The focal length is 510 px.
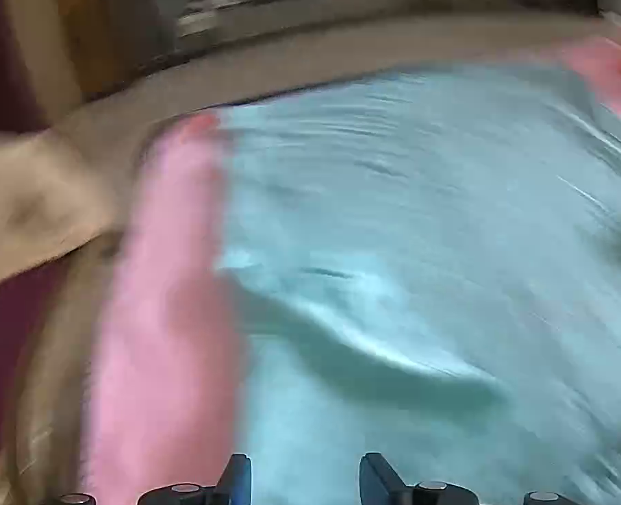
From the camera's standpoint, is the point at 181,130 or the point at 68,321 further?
the point at 181,130

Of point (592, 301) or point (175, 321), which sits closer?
point (592, 301)

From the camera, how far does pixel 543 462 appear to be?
0.650 ft

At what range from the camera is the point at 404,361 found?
255mm

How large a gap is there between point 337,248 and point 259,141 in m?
0.197

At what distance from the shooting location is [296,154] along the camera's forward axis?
0.458 meters

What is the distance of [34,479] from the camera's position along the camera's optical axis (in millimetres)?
245

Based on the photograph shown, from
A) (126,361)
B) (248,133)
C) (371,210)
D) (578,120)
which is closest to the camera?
(126,361)

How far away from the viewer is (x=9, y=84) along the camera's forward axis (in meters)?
0.425

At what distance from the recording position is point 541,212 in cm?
33.6

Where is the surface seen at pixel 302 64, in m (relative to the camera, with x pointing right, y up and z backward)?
(-0.026, 0.713, -1.838)

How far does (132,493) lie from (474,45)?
1915mm

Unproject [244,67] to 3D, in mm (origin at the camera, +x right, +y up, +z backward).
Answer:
(-256, 751, -1955)

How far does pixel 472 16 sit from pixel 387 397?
2.291 metres

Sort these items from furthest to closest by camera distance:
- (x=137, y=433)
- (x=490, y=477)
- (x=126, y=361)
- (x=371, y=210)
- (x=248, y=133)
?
(x=248, y=133) → (x=371, y=210) → (x=126, y=361) → (x=137, y=433) → (x=490, y=477)

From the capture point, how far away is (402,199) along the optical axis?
37.4 centimetres

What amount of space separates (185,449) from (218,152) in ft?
1.070

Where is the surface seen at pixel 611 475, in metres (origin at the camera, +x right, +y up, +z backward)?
(0.137, -0.093, -0.185)

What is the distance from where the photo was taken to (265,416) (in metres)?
0.242

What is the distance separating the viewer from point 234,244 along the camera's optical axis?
0.362m

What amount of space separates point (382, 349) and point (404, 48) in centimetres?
178.0

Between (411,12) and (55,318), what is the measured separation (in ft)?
7.620
